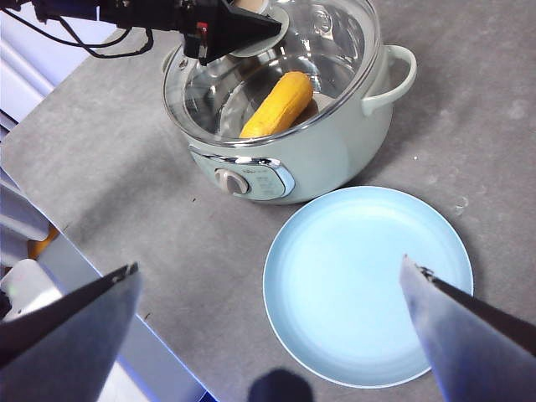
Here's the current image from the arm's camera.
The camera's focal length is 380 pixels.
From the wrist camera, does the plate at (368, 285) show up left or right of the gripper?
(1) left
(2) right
2

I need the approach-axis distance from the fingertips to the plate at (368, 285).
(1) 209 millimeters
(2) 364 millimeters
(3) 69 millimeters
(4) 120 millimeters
1

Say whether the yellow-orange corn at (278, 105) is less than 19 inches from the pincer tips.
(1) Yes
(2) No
1

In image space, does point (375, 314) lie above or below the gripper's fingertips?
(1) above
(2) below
2

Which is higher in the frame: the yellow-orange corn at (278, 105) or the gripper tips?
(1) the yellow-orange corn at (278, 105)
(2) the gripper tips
1

